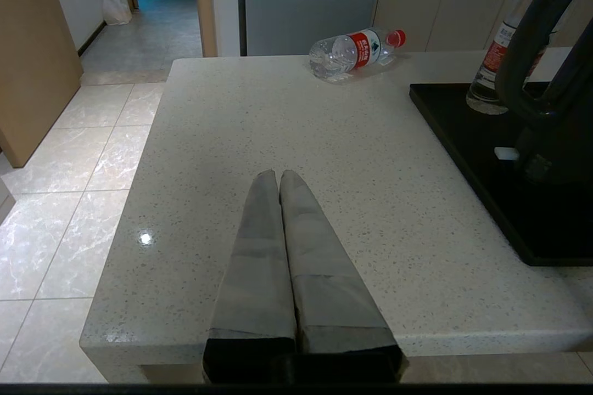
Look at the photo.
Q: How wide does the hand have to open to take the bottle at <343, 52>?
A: 0.061 m
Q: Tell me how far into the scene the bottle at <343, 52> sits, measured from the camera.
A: 0.654 m
